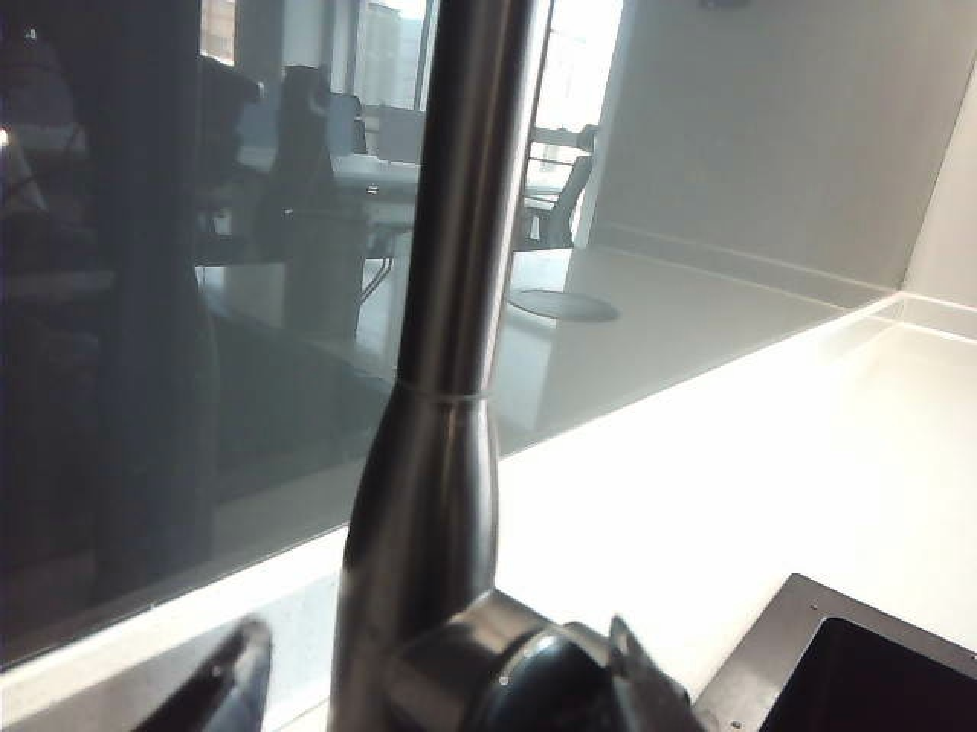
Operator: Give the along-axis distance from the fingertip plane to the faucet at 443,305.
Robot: 2.4cm
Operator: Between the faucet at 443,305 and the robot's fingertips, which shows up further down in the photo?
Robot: the robot's fingertips
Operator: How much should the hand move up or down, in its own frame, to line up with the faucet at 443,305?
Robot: 4.0cm up
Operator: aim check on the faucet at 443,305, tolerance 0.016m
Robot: no
